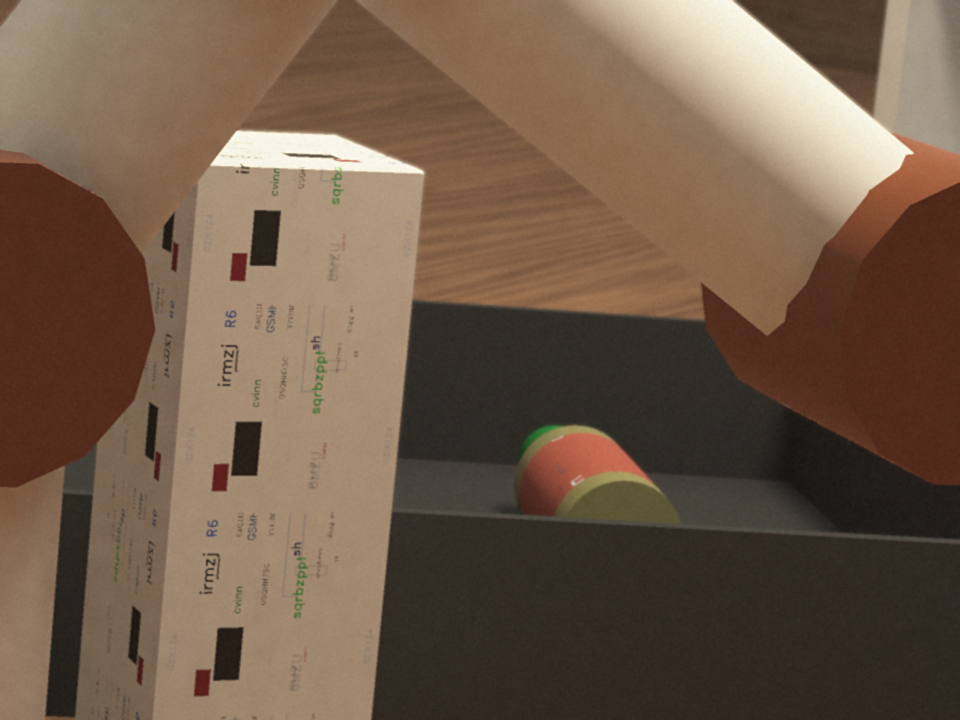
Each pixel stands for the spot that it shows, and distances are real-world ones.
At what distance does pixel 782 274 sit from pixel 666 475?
0.657 m

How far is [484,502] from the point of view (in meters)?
1.423

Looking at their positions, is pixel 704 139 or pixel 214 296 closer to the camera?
pixel 704 139

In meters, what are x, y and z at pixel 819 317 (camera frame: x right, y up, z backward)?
(0.087, 0.011, -0.847)

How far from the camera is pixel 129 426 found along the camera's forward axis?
99.0 centimetres

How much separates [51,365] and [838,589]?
0.388 meters

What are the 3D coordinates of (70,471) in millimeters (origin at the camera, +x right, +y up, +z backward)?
(-174, -47, -1402)

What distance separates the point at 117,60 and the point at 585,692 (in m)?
0.368

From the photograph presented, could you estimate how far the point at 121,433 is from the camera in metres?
0.997

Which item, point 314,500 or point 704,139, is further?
point 314,500

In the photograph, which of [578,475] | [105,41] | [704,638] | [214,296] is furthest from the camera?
[578,475]

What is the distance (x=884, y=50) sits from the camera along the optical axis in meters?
2.166

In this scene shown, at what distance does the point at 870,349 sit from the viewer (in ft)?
2.755

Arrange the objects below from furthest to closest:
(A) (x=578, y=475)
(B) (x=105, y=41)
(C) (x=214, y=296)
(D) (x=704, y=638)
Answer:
(A) (x=578, y=475), (D) (x=704, y=638), (C) (x=214, y=296), (B) (x=105, y=41)

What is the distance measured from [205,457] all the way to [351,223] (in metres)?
0.080

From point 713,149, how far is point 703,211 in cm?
1.7

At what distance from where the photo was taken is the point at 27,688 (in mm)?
849

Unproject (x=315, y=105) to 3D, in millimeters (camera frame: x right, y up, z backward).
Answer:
(-139, 216, -2801)

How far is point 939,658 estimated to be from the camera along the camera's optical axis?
3.699 feet

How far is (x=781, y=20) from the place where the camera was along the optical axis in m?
3.633

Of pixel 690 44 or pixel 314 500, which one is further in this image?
pixel 314 500

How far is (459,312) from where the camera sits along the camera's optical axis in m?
1.481

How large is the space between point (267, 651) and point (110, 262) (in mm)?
204
